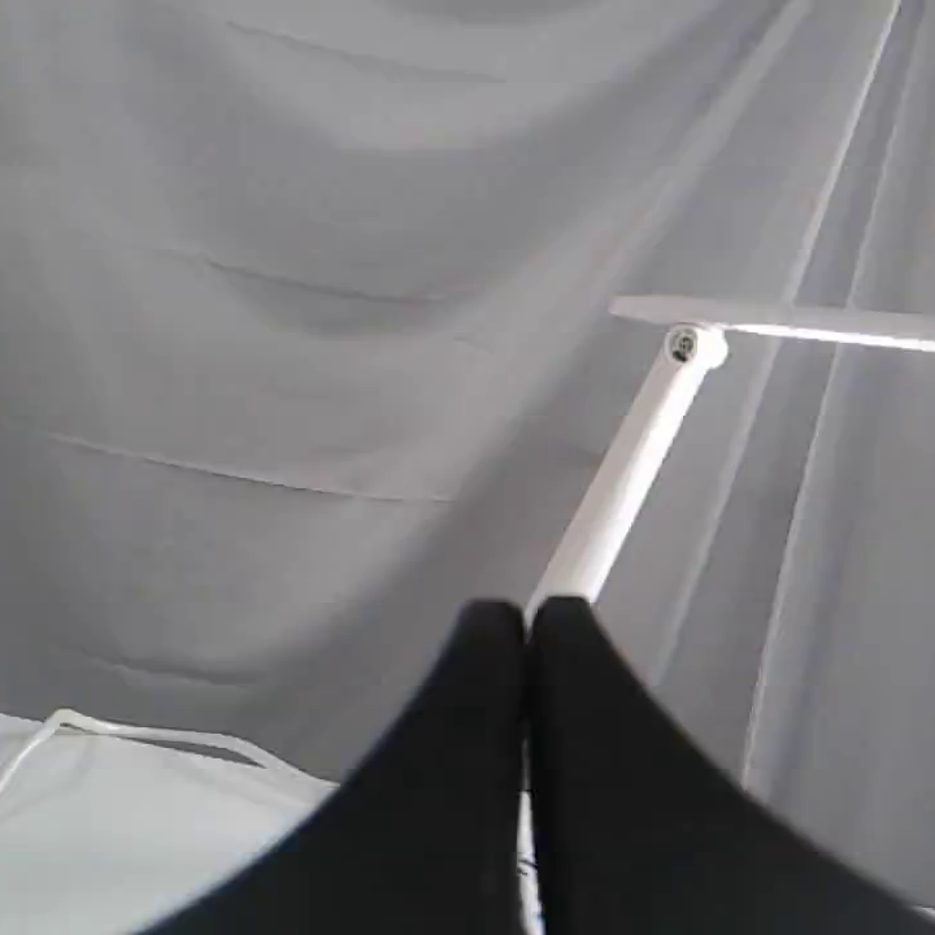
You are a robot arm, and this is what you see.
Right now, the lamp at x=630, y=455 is 17.5 inches from the gripper tips.
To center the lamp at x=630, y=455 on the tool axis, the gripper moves 2.3 inches right and 5.8 inches down.
